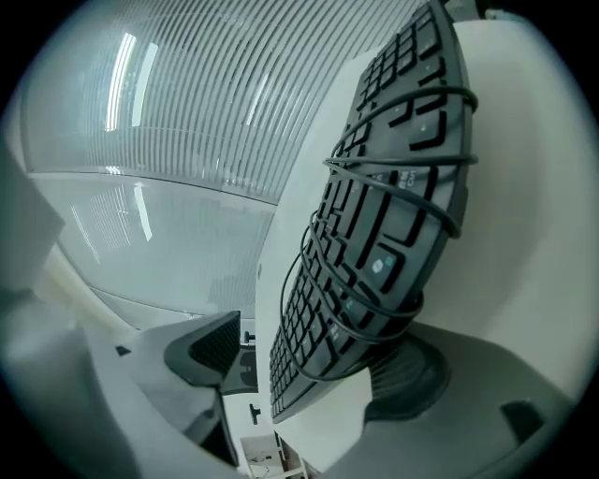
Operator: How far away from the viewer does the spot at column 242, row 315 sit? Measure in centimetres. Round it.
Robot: 105 centimetres
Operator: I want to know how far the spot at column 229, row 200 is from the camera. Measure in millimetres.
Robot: 417 millimetres
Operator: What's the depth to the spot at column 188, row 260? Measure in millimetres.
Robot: 551 millimetres
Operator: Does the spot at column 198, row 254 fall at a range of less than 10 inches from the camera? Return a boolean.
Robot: false
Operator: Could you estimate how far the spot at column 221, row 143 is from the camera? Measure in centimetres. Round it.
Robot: 30 centimetres
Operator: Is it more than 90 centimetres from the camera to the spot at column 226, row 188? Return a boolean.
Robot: false
